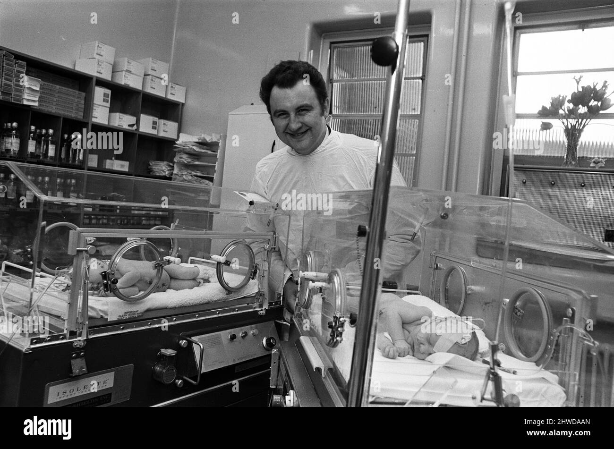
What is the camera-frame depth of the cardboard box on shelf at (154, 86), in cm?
443.4
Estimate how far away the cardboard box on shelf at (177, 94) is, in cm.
462.1
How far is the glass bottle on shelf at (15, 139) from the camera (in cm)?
335.2
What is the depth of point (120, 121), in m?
4.17
